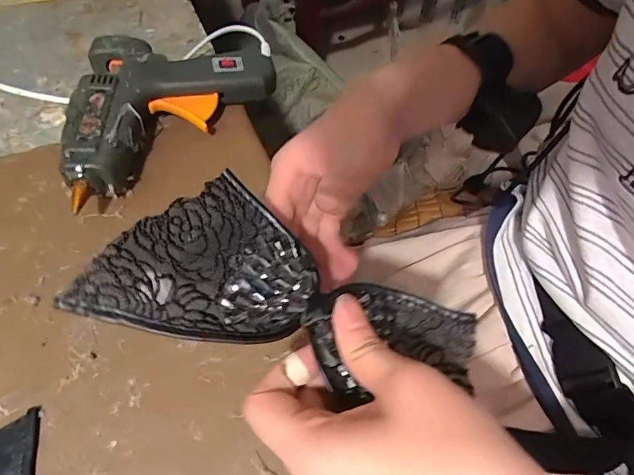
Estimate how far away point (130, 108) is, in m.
0.329
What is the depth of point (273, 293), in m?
0.206
